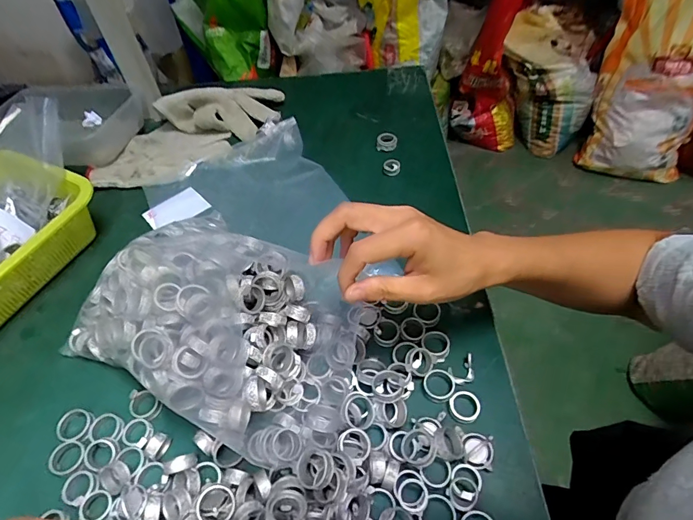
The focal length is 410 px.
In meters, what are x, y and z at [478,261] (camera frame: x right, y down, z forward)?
(0.093, 0.001, 0.290)

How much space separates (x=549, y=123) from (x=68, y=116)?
155.1 cm

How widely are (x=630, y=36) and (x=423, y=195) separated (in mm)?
1156

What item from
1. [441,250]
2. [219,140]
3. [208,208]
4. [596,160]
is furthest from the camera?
[596,160]

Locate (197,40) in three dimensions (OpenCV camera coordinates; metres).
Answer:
(-0.581, -0.856, 1.609)

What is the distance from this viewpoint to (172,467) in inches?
12.71

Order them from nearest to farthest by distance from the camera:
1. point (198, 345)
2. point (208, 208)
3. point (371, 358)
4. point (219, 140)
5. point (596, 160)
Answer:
point (198, 345), point (371, 358), point (208, 208), point (219, 140), point (596, 160)

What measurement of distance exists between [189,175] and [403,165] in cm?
29.7

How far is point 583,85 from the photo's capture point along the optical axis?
145.8cm

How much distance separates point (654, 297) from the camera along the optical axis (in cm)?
33.0

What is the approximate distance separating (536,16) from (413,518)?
1763mm

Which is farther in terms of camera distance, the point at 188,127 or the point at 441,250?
the point at 188,127

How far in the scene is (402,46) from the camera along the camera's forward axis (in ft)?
4.863

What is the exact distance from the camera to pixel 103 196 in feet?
1.802

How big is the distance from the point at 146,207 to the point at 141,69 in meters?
0.226

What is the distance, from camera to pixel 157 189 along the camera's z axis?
553 mm

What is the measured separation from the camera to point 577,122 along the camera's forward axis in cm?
154.8

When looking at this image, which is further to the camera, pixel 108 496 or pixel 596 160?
pixel 596 160

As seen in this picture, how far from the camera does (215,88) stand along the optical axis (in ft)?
2.008

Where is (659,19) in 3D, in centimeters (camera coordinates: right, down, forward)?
(92.1, -70.8, 120.9)

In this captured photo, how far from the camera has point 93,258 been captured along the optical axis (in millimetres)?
488

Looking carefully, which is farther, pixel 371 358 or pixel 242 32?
pixel 242 32
